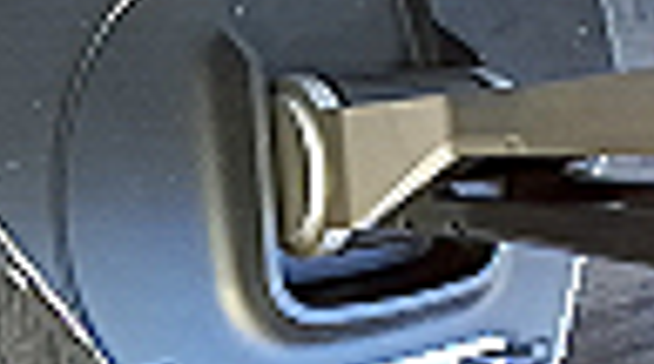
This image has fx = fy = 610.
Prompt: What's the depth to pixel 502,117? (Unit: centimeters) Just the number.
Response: 27.7

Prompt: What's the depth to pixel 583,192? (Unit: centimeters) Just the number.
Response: 32.7

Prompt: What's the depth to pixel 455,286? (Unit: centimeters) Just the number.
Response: 48.9

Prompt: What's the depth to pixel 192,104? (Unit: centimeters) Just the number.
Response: 42.1

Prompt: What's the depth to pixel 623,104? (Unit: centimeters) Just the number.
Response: 23.3

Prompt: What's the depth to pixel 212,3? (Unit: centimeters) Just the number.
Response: 43.8

